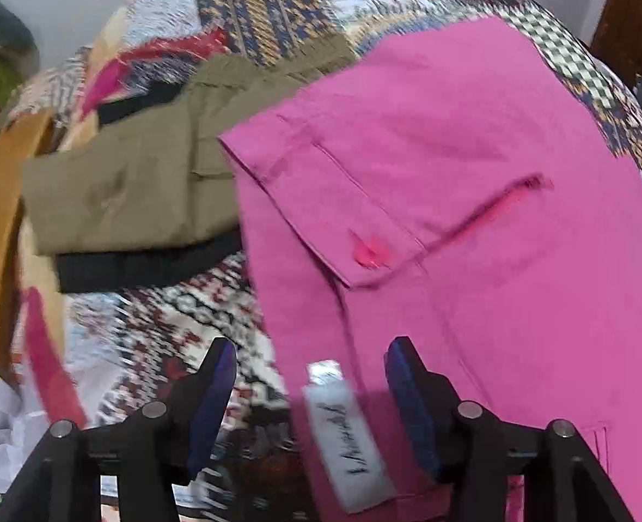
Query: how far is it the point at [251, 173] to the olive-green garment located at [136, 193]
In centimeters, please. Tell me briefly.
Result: approx 10.5 cm
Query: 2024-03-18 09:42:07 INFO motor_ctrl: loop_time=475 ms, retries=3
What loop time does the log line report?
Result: 475 ms
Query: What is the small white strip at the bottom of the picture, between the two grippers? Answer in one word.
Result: Label
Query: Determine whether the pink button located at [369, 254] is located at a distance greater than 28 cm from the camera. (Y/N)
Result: N.
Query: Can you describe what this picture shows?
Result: Two black gripper fingers are held over folded clothes, one bright pink and one olive green, lying on a patterned cloth.
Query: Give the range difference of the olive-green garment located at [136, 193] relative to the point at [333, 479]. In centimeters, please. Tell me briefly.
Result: Looks like 12.9 cm.
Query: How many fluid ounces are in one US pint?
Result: 16 fluid ounces
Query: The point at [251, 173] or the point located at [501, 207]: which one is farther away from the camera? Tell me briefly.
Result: Looks like the point at [251, 173].
